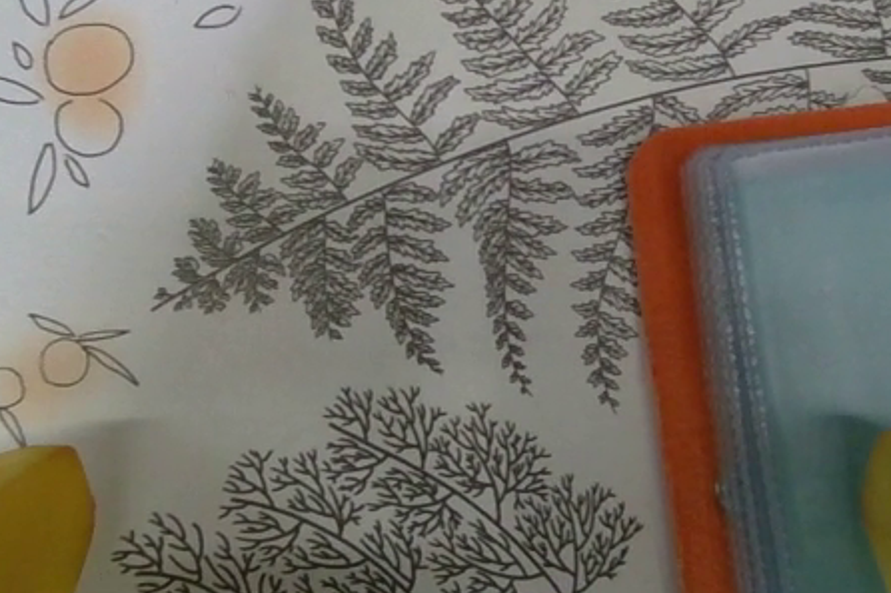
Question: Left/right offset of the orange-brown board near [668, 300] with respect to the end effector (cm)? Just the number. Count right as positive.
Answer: +2.7

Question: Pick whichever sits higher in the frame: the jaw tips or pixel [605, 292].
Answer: pixel [605, 292]

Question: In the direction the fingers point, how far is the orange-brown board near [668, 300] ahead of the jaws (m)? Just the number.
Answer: 0.023

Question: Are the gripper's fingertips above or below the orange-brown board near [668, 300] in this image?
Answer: below

